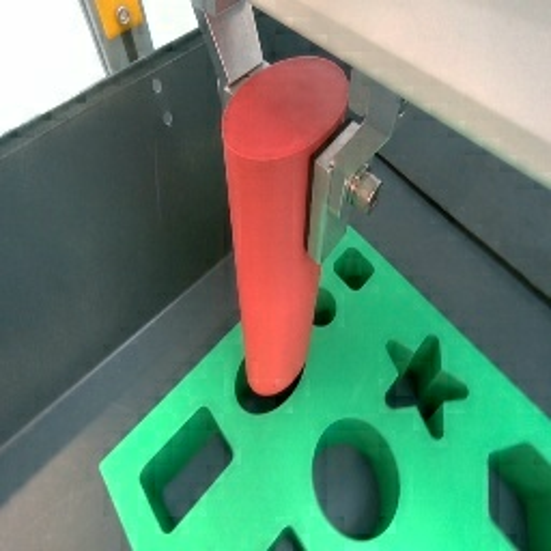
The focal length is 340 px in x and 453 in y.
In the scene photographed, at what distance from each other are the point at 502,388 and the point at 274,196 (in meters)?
0.21

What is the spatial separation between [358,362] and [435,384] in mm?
62

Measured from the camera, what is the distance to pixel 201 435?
25.1 cm

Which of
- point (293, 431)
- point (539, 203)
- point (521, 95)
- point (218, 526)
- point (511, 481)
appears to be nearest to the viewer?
point (521, 95)

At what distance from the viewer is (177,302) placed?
321 mm

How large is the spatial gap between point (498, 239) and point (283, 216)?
0.993 ft

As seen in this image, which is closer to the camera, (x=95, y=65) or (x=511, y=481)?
(x=511, y=481)

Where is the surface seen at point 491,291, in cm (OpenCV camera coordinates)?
(21.1, 1.2, 31.6)

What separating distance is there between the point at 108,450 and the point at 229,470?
116 mm

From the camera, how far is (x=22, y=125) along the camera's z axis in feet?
0.69

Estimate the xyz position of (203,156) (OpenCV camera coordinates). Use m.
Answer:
(-0.057, -0.078, 0.291)

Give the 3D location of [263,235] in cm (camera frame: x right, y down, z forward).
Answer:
(-0.2, -1.1, 12.5)

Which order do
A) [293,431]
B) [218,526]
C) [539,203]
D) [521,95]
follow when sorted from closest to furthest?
[521,95], [218,526], [293,431], [539,203]

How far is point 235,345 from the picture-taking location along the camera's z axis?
0.25m

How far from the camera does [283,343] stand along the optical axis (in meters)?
0.17

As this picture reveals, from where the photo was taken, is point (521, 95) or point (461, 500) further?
point (461, 500)

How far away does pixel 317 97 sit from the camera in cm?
11.4

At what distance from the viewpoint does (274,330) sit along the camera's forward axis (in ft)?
0.53

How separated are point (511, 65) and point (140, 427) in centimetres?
23.2

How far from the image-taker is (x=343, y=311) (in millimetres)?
256

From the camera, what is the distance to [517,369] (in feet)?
0.93

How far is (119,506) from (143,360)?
0.355 feet

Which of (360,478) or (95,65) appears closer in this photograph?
(360,478)
